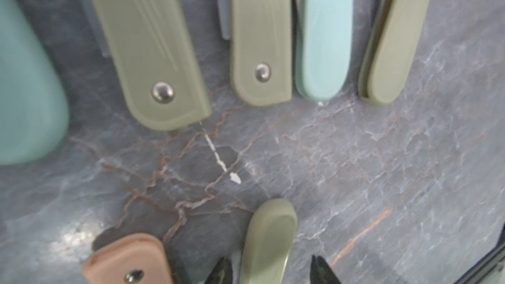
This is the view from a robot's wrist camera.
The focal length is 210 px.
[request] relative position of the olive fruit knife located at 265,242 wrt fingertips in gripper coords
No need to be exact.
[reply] left 0.00 meters; up 0.01 meters; forward 0.00 meters
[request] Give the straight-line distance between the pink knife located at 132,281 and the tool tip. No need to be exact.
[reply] about 0.05 meters
